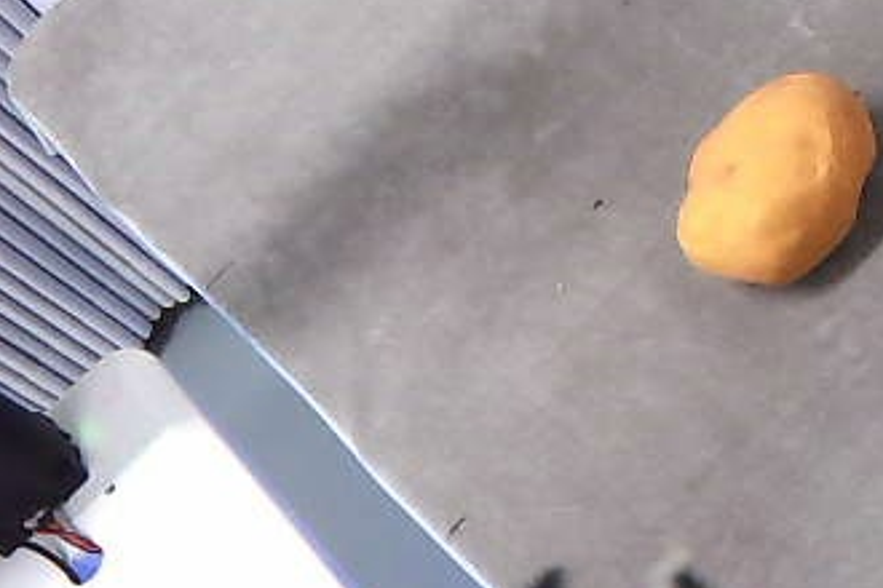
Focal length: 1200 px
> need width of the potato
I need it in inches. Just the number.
2.6
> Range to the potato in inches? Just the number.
17.5
